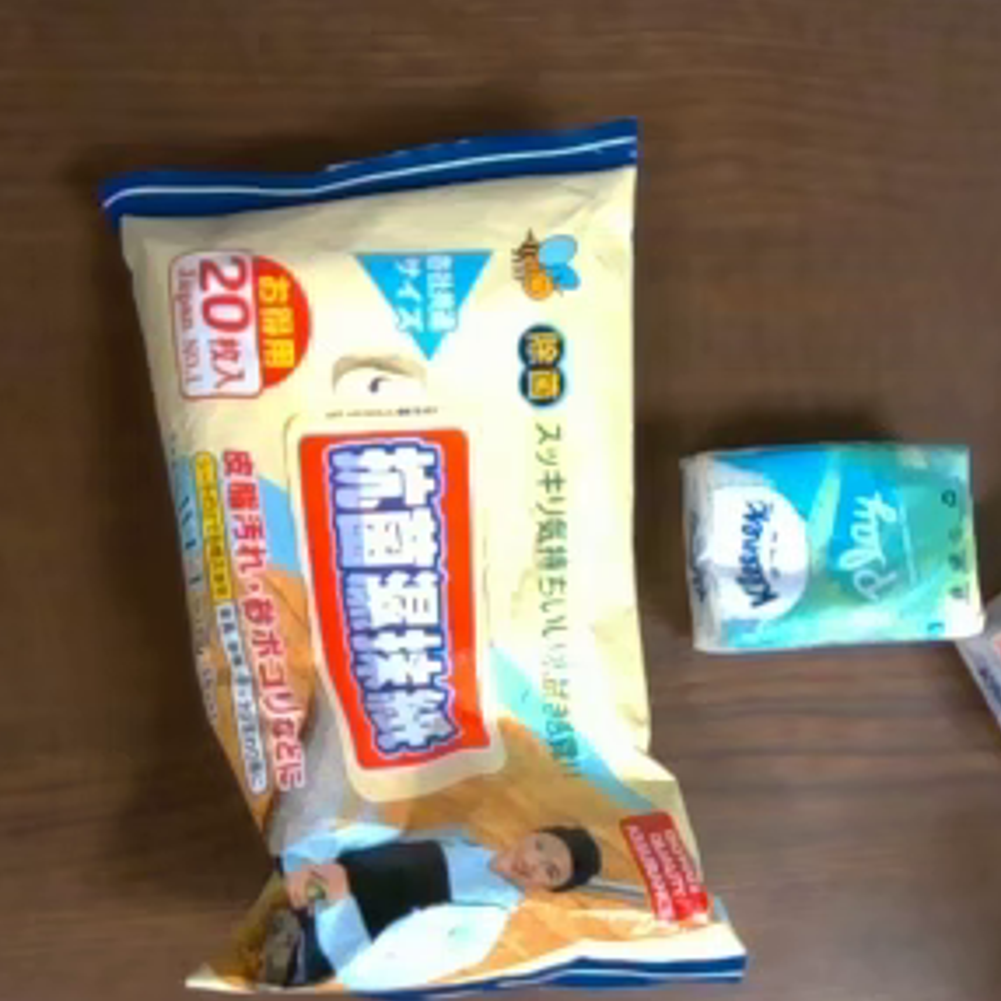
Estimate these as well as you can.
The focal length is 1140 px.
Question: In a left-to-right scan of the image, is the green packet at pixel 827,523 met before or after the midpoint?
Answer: After

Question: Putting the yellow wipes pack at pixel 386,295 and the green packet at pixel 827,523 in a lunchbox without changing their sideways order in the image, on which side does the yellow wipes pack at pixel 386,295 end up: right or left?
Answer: Left

